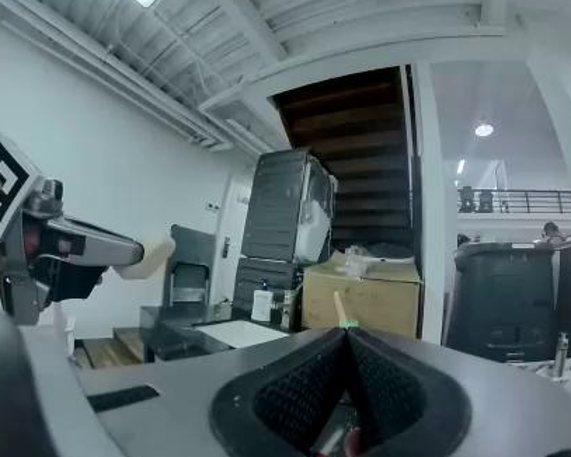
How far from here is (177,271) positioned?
8.423 feet

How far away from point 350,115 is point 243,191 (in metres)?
2.220

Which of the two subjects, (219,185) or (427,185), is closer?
(427,185)

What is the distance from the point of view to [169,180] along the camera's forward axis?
2.713 meters

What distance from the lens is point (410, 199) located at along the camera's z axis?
2178 mm

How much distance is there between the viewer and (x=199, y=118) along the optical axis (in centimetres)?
254.6

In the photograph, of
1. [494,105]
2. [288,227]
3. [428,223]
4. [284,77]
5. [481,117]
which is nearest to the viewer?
[428,223]

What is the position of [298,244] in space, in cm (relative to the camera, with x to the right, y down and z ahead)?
(8.2, 10.8, 143.2)

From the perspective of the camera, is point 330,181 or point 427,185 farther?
point 330,181

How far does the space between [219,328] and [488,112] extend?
4.713 m

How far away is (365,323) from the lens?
79.9cm

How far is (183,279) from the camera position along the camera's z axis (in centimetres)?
262.3

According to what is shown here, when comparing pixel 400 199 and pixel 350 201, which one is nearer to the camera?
pixel 400 199

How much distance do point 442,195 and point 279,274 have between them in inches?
43.35

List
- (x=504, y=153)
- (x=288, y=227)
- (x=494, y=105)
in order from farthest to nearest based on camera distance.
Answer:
1. (x=504, y=153)
2. (x=494, y=105)
3. (x=288, y=227)

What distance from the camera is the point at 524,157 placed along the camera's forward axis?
2.674 metres

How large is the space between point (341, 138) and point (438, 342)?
208.2 centimetres

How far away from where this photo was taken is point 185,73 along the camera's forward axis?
6.895ft

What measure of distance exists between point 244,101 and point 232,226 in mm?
1870

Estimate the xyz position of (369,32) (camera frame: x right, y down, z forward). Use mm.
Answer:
(517, -1461, 1142)

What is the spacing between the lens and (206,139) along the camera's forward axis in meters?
2.898

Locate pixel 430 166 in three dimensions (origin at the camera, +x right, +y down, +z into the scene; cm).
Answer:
(76.5, -35.0, 94.1)

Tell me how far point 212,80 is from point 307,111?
1.158 meters
